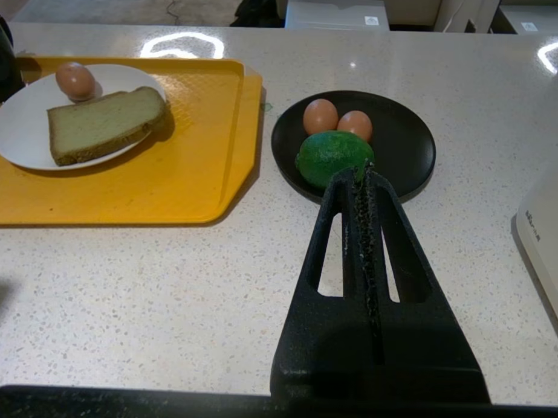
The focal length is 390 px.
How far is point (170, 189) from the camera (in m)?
0.441
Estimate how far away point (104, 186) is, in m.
0.439
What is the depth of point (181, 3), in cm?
232.8
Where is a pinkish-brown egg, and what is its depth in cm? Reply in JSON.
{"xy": [75, 80], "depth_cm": 48.9}
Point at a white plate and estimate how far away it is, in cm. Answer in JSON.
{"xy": [19, 124], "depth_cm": 47.1}
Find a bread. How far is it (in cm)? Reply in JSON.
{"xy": [97, 125], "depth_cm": 46.6}
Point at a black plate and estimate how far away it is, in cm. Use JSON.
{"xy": [403, 141], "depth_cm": 49.7}
